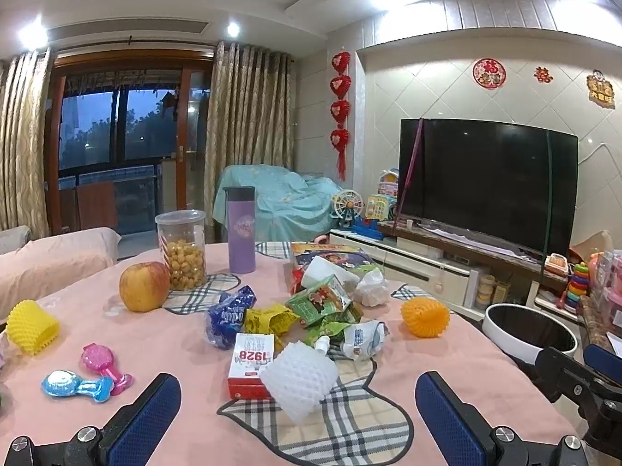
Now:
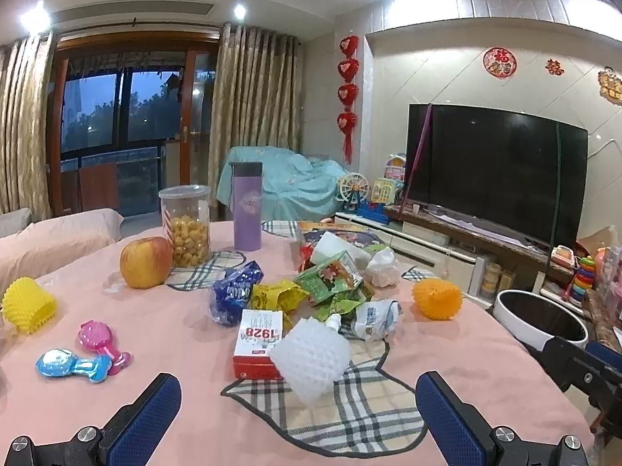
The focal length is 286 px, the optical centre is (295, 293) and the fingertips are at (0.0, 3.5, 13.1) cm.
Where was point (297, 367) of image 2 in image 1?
[286, 388]
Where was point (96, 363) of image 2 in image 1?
[100, 384]
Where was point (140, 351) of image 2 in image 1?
[140, 373]
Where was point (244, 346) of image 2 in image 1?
[238, 368]
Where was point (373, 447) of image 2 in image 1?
[358, 461]
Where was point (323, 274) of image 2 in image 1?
[312, 298]
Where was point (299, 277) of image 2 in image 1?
[291, 301]
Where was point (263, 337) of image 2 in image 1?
[256, 359]
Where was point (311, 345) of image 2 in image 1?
[297, 368]
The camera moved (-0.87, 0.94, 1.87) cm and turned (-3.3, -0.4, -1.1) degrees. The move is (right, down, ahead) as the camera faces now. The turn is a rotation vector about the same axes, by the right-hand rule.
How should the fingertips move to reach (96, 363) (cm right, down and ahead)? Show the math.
In image 1: (100, 384)
Lens distortion: too large to triangulate
Depth by eye ≈ 23.4 cm
Right of the camera ≈ -20.3 cm
Down from the camera ≈ 7.2 cm
From the fingertips = (right, down, depth) - fingertips = (-20.3, 7.2, 23.4) - (0.0, 3.5, 13.1) = (-20.3, 3.7, 10.3) cm
Between the fingers? no
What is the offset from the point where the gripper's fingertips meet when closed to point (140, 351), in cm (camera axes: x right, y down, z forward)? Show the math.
In image 1: (140, 373)
Lens distortion: too large to triangulate
Depth by eye ≈ 28.1 cm
Right of the camera ≈ -17.4 cm
Down from the camera ≈ 6.6 cm
From the fingertips = (right, down, depth) - fingertips = (-17.4, 6.6, 28.1) - (0.0, 3.5, 13.1) = (-17.4, 3.1, 15.0) cm
Between the fingers? no
